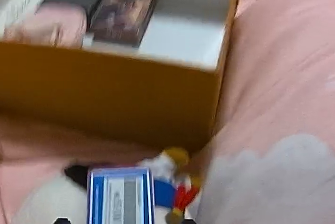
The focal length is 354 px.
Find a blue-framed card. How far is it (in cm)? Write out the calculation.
Pixel: (121, 214)
Edge pixels: (87, 216), (154, 215)
Span in the image = √((154 − 87)² + (216 − 215)²) = 67 px
Physical span ≈ 3.9 cm
Distance = focal length × physical span ÷ span in the image = 354 × 3.9 ÷ 67 = 20.6 cm
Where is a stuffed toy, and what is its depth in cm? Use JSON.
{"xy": [56, 202], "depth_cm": 22.9}
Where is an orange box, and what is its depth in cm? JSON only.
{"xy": [80, 89], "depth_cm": 27.4}
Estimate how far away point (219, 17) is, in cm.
39.1
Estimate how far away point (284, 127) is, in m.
0.207
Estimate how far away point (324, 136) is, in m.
0.180
